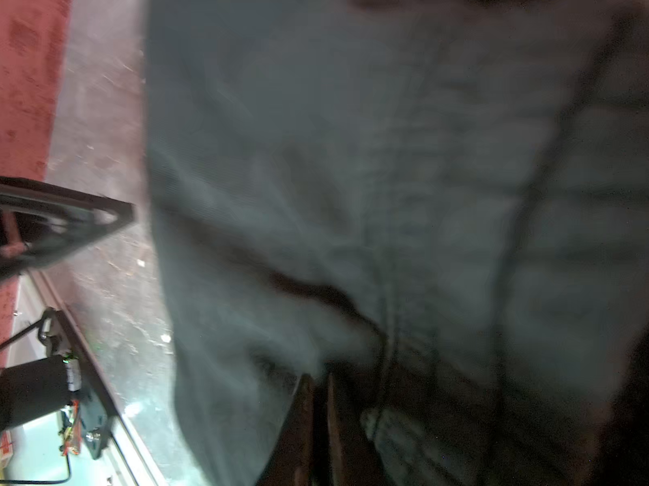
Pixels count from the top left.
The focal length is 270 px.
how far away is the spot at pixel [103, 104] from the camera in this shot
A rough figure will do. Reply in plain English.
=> About 0.33m.
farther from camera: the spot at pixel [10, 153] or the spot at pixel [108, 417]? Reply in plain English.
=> The spot at pixel [10, 153] is further.
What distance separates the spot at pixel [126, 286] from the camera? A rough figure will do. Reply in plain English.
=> I'd say 0.30m.
